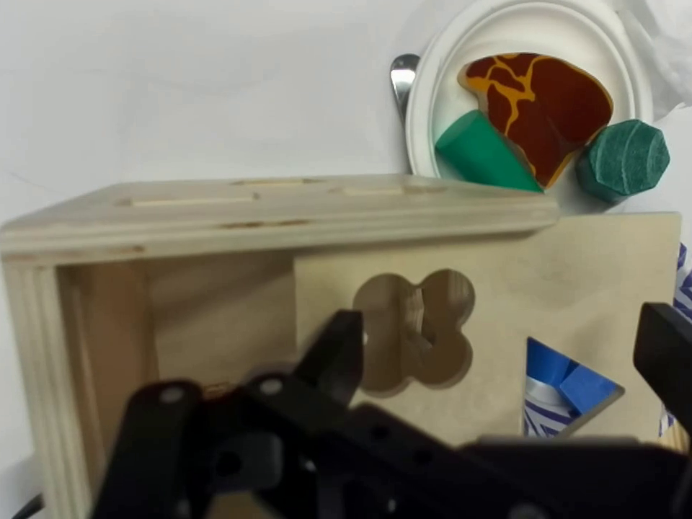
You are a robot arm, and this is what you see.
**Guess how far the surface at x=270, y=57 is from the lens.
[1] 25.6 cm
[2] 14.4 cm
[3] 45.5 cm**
[1]

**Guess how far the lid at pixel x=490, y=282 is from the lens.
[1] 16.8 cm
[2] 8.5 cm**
[1]

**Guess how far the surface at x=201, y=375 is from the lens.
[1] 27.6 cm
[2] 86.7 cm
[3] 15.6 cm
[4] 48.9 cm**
[1]

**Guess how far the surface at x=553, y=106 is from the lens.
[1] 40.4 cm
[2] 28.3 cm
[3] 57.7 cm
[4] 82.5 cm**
[2]

